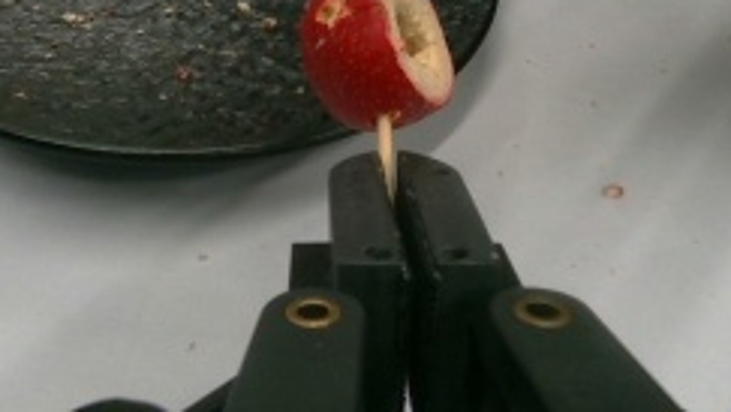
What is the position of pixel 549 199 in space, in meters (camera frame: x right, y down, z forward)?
(0.052, -0.002, 0.191)

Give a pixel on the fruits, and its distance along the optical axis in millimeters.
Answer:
(377, 43), 96 millimeters

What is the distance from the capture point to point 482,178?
192 millimetres

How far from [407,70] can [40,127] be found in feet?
0.32

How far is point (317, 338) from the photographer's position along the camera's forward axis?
0.07 metres

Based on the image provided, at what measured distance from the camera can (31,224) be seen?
157 millimetres

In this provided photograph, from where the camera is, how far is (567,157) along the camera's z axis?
0.20 metres

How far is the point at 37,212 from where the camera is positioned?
15.9cm

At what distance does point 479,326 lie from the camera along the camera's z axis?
0.07m

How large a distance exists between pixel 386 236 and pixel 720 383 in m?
0.12

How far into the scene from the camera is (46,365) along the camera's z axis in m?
0.14

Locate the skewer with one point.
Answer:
[383, 142]

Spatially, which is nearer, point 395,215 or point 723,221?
point 395,215

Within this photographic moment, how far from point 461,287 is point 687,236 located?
5.41 inches

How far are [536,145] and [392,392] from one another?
138 mm

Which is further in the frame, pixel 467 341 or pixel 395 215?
pixel 395 215

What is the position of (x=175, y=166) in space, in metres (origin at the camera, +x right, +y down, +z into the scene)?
(-0.052, -0.011, 0.175)

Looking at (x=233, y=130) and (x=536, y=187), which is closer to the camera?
(x=233, y=130)

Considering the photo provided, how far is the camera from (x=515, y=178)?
0.635 feet
